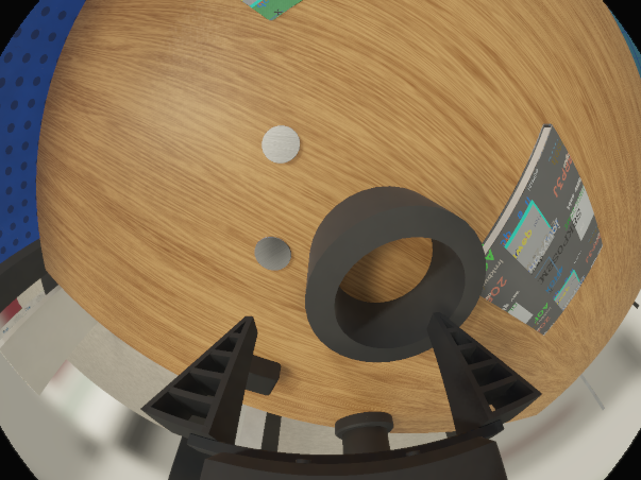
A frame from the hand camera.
depth order the plug at (x=263, y=375) vs the coin at (x=272, y=253) - farther - The plug.
the book at (x=542, y=238)–the plug at (x=263, y=375) distance - 28.8 cm.
camera range to the book at (x=542, y=238) - 13.9 cm.
the spot at pixel (x=124, y=266) camera distance - 16.5 cm.
nearest pick (the spot at pixel (x=408, y=296), the spot at pixel (x=264, y=355)) - The spot at pixel (x=408, y=296).
the coin at (x=272, y=253)–the spot at pixel (x=95, y=175) distance - 18.3 cm.
